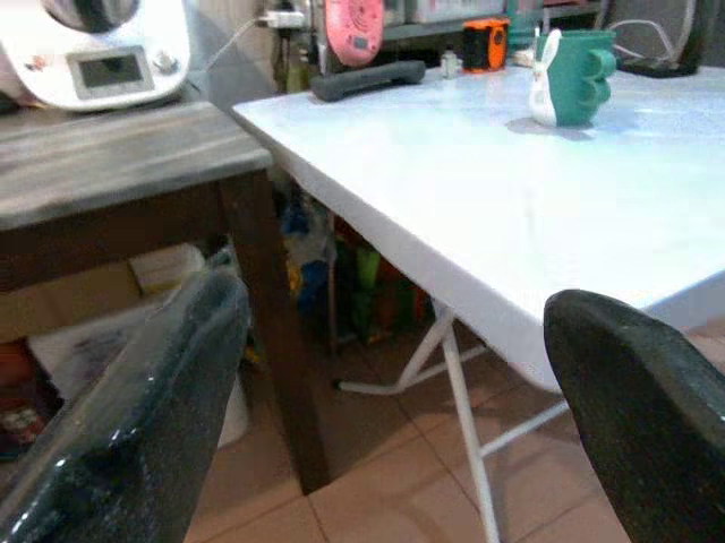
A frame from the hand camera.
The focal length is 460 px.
Does the camera see the surface at (254, 249) from a shorter distance than the surface at (147, 401)? Yes or no? -> No.
Does the camera see the surface at (534, 520) from a shorter distance than the surface at (32, 220)? Yes or no? -> No.
Does the camera see the surface at (256, 120) from a shorter distance than the surface at (67, 367)? Yes or no? -> Yes.
Quick one: depth of the surface at (401, 462) (centimeters)? Number only. -> 95.1
